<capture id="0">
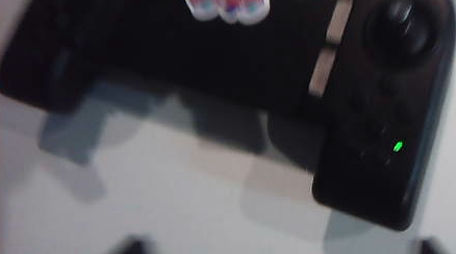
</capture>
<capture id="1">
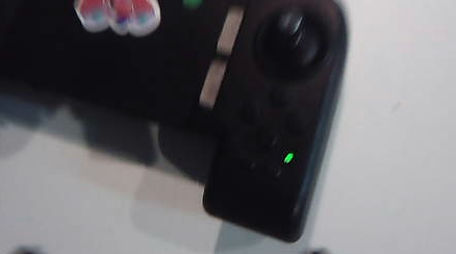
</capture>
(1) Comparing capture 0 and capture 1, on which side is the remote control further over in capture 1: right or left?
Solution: Left
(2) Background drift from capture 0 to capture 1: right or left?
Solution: Left
